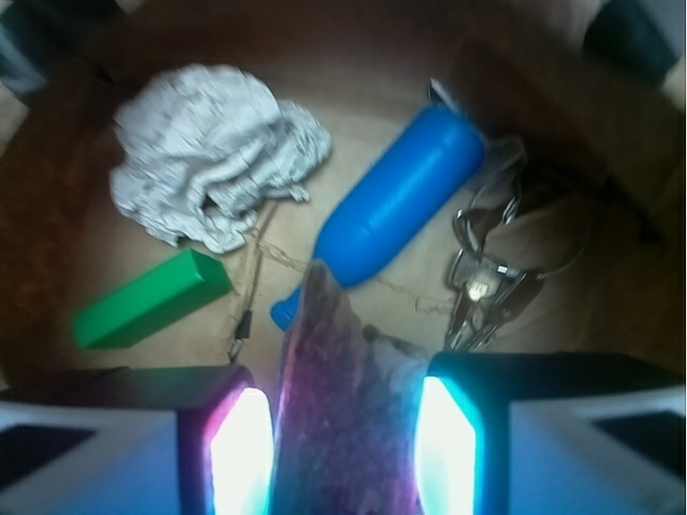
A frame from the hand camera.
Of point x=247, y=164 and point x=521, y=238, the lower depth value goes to point x=247, y=164.
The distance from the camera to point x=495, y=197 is 157 mm.
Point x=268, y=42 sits 146 mm from the camera.
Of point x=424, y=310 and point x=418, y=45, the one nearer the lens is point x=418, y=45.
